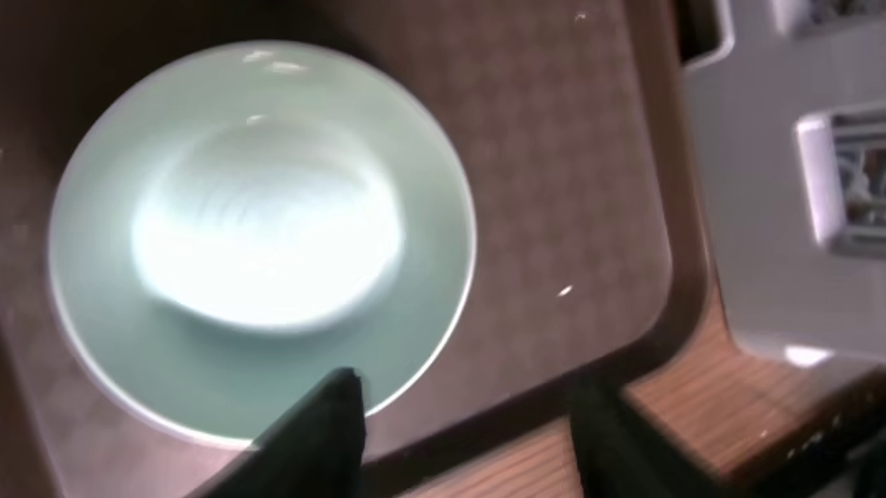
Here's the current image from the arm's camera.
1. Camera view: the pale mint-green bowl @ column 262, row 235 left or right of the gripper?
Left
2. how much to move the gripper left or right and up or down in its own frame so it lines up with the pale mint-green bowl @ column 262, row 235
Left by 7.2 centimeters, then down by 2.3 centimeters
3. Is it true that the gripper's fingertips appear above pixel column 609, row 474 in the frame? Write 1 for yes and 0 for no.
1
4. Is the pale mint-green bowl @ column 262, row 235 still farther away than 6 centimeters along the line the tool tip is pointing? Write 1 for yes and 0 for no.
1
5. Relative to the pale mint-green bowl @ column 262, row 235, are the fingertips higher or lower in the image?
Lower
